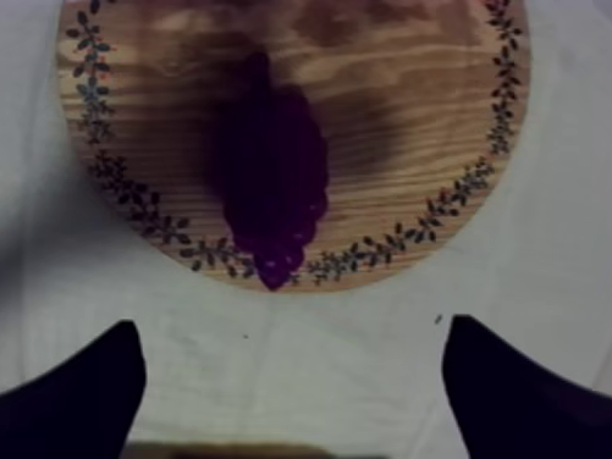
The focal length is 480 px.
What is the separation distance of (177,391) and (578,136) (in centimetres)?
35.8

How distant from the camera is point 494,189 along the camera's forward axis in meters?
0.321

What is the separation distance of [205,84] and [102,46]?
0.211 feet

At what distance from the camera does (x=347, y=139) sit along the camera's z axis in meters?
0.285

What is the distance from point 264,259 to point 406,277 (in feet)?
0.379

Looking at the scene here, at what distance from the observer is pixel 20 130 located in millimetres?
237

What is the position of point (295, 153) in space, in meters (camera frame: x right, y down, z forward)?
(-0.006, -0.040, 0.245)

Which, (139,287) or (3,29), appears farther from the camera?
(139,287)

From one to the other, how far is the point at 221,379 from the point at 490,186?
230mm

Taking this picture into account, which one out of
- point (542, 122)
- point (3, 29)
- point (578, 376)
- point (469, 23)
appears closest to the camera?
point (3, 29)

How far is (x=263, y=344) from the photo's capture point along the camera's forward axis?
0.319 m

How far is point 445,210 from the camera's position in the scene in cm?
30.7

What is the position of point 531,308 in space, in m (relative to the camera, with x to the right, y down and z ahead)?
(0.191, 0.067, 0.367)

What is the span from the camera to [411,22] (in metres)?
0.271

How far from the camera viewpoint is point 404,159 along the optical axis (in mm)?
296

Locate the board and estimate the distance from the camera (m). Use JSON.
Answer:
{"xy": [428, 109], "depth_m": 0.289}

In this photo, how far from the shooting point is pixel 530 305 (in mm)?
366

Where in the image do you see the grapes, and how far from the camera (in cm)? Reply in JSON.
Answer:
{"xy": [271, 183], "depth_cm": 24.6}

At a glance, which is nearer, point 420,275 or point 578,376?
point 420,275
